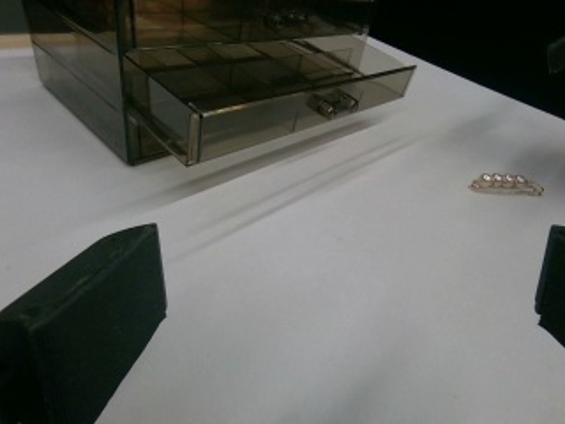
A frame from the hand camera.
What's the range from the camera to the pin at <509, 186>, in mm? 318
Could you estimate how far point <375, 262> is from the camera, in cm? 22.1
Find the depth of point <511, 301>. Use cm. 21.5
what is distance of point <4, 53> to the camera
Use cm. 33.7
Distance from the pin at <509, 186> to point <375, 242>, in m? 0.168
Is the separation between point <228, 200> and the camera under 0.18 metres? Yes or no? no
